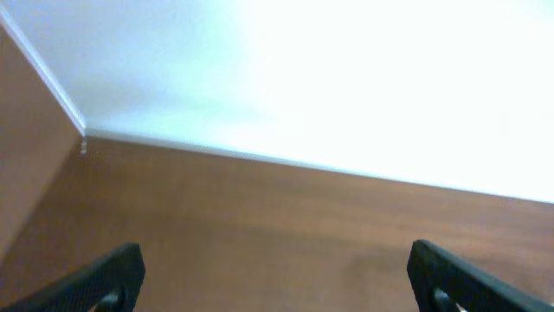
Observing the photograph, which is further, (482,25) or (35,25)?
(35,25)

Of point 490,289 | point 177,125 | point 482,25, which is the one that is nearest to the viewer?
point 490,289

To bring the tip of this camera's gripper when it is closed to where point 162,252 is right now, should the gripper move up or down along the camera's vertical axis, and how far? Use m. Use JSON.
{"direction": "down", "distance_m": 0.128}

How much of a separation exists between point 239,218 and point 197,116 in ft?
0.663

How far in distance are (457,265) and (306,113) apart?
416mm

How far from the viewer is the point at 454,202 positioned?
581 millimetres

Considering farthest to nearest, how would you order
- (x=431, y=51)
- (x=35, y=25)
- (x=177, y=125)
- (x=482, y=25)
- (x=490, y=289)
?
1. (x=177, y=125)
2. (x=35, y=25)
3. (x=431, y=51)
4. (x=482, y=25)
5. (x=490, y=289)

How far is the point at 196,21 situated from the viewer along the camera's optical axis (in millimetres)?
358

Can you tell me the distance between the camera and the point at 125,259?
85 millimetres

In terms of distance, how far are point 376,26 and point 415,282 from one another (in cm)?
32.5

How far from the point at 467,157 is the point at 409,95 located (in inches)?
8.32

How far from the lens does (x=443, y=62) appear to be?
14.46 inches

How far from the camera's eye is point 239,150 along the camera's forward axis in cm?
59.0

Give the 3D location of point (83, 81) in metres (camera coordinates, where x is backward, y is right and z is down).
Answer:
(-0.472, -0.330, -0.127)

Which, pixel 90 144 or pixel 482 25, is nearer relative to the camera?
pixel 482 25

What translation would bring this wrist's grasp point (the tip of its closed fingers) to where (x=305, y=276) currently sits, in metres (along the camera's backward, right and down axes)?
(-0.379, 0.048, 0.169)

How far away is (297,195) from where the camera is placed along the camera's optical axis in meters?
0.555

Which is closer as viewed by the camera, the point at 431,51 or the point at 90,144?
the point at 431,51

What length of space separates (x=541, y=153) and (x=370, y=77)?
364mm

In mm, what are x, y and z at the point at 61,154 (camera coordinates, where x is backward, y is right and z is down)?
(-536, -418, -4)

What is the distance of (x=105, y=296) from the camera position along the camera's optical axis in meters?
0.076

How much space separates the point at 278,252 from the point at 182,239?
0.169 metres

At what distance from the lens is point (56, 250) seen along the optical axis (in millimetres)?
457

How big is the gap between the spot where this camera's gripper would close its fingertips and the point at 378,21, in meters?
0.330

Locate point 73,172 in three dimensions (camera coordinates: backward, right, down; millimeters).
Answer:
(-533, -392, 31)

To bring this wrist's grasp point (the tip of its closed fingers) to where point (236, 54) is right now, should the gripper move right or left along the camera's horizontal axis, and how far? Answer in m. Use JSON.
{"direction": "left", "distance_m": 0.057}

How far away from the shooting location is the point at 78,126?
0.568 meters
